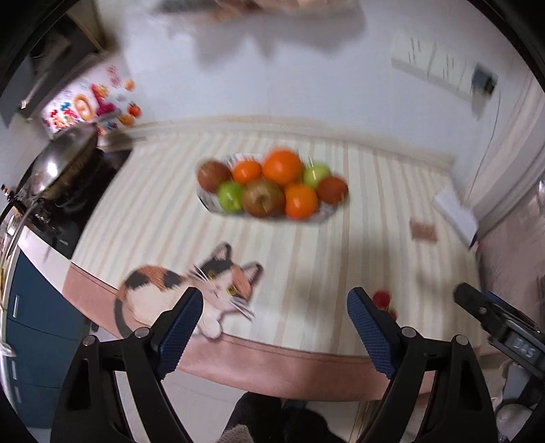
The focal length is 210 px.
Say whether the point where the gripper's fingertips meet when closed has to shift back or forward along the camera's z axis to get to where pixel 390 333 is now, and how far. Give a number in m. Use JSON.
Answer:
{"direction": "back", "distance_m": 0.062}

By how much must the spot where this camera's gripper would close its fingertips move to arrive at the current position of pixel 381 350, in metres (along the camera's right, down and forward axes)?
(0.044, 0.014, -0.063)

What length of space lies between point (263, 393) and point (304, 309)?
0.143 meters

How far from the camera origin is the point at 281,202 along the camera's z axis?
1.041 feet

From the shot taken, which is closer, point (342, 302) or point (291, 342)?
point (291, 342)

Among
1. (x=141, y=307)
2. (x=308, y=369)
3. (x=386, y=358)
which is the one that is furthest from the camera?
(x=141, y=307)

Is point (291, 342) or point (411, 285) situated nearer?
point (291, 342)

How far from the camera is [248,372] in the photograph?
24.8cm

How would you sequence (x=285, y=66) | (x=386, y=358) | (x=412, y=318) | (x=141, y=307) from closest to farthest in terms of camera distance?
(x=386, y=358) → (x=412, y=318) → (x=141, y=307) → (x=285, y=66)

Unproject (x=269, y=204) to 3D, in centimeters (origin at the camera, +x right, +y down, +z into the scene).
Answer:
(-0.6, -3.9, 30.6)

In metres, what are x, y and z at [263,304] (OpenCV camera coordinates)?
(-0.015, 0.110, 0.302)

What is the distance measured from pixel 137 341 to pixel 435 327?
0.408m

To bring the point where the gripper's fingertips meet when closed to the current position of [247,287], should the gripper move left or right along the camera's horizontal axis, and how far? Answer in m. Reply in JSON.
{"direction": "left", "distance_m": 0.041}

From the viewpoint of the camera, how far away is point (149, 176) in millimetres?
459

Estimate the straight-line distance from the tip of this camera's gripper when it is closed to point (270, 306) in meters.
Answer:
0.186

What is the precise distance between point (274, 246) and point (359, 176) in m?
0.251

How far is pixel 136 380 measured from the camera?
43 mm

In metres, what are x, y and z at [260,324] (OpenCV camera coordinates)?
(-0.020, 0.136, 0.286)

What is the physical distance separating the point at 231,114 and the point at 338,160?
0.299 meters

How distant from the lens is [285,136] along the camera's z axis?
500mm

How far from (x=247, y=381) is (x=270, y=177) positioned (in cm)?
32.6

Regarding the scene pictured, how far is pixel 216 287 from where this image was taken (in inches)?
12.48

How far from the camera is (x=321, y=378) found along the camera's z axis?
0.239 m

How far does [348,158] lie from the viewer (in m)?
0.458

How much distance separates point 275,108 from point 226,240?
338mm

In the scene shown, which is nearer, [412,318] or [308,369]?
[308,369]

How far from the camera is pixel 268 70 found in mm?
359
